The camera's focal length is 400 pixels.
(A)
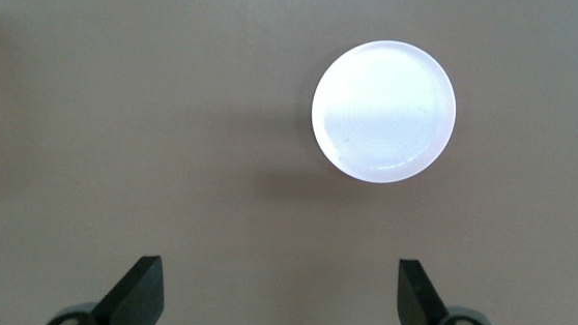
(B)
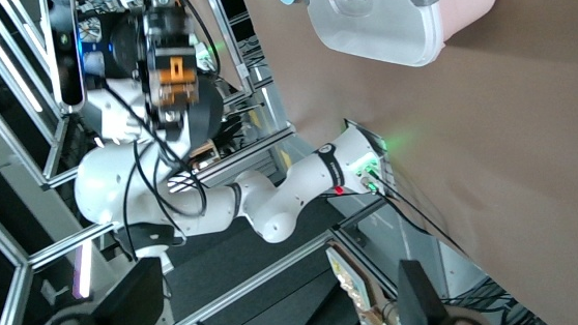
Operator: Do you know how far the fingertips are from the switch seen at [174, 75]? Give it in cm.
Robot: 22.2 cm.
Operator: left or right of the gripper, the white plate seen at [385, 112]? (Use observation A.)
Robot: Right.
